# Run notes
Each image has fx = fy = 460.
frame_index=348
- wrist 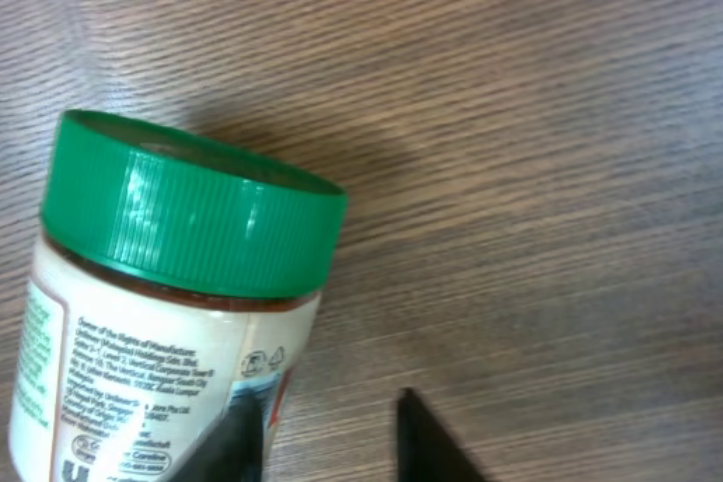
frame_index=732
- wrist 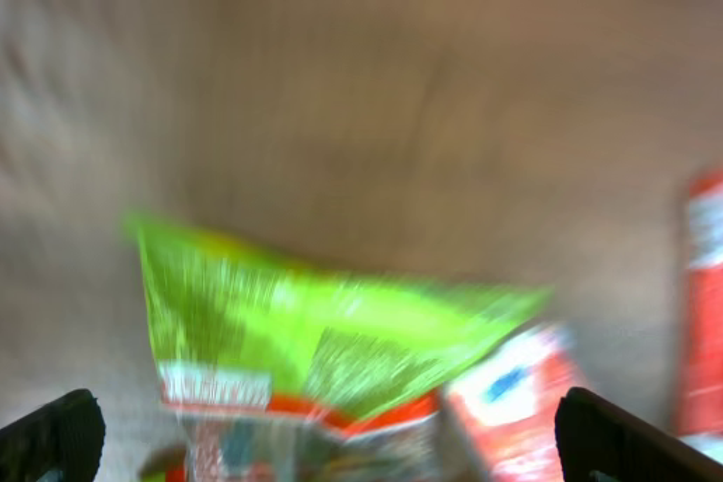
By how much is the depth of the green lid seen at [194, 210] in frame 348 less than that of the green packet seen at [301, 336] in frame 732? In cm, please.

9.9 centimeters

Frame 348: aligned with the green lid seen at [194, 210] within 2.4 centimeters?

no

